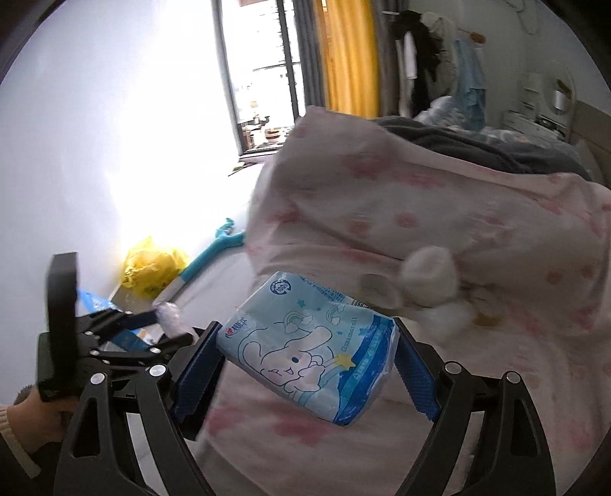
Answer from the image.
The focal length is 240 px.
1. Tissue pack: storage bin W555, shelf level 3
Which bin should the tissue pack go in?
The tissue pack should go in storage bin W555.
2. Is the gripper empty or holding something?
Holding something
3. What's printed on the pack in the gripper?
A white cartoon bunny-like character
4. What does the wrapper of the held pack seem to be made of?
Thin, shiny plastic
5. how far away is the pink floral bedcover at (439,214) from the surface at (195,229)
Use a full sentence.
The estimated distance from the pink floral bedcover at (439,214) to the surface at (195,229) is 135.4 centimetres.
